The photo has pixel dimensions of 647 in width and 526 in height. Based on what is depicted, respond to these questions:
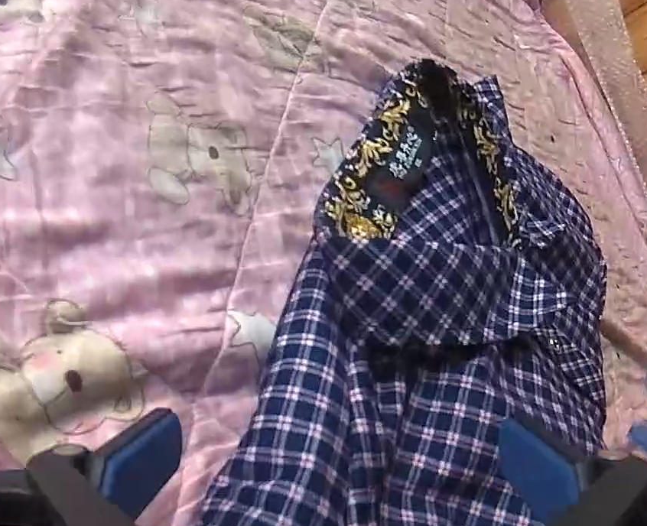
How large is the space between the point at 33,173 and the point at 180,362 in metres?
0.09

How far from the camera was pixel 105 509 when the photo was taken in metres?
0.07

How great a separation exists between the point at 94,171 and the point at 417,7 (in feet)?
1.28

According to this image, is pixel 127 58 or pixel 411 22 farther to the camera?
pixel 411 22

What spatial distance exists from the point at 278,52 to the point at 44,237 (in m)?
0.19

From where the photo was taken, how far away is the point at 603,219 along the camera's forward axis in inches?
23.25

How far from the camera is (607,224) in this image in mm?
594

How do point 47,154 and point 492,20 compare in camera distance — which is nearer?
point 47,154

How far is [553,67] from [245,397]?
67.1 cm

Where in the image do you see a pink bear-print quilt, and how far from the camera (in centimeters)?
(70, 76), 21.7 centimeters

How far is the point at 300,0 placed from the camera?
0.36 metres

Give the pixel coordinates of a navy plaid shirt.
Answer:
(414, 351)

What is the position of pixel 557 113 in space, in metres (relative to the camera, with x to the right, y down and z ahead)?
(0.282, -0.184, 0.634)

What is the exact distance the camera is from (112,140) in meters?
0.22

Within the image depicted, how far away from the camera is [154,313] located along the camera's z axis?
202 mm

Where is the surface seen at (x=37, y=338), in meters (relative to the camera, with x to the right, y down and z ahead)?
(-0.094, 0.024, 0.169)

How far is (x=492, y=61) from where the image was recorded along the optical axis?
1.838 ft

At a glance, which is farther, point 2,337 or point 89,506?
point 2,337

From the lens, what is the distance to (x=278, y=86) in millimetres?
305
